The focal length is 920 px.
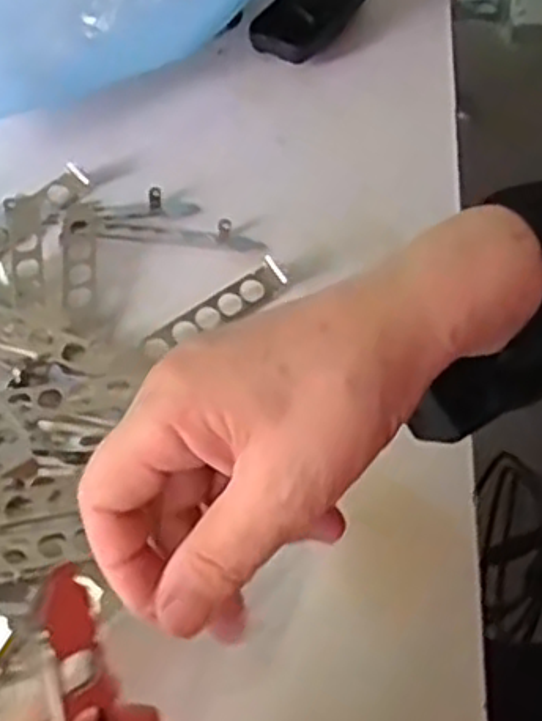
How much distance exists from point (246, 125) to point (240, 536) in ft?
1.17

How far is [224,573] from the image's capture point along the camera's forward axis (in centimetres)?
31.1

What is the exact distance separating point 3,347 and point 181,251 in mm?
115

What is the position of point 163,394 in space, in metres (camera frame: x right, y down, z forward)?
(-0.035, 0.010, 0.306)

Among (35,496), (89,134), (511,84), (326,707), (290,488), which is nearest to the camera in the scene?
(290,488)

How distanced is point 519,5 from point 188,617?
1561 mm

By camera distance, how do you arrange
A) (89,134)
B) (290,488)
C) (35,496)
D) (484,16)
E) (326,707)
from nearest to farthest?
(290,488) → (326,707) → (35,496) → (89,134) → (484,16)

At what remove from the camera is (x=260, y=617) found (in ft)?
1.39

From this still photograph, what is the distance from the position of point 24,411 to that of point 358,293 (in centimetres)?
23.1

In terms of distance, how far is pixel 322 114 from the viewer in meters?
0.60

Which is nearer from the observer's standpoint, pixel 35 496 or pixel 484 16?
pixel 35 496

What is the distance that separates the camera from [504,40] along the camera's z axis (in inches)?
65.54

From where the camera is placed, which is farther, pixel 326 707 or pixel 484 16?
pixel 484 16

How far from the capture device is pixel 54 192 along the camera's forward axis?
1.878ft

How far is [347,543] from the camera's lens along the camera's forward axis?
0.43 meters

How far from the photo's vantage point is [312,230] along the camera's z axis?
0.55 meters

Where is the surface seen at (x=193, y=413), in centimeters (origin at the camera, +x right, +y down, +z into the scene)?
(-2.5, 1.6, 30.3)

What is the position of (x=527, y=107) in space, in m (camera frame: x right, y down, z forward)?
(0.443, -0.435, 1.554)

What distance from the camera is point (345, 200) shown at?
55.6 cm

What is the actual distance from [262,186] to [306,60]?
0.393ft

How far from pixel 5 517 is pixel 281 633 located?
0.443 feet

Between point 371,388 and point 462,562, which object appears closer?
point 371,388

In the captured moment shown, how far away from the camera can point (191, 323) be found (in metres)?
0.51
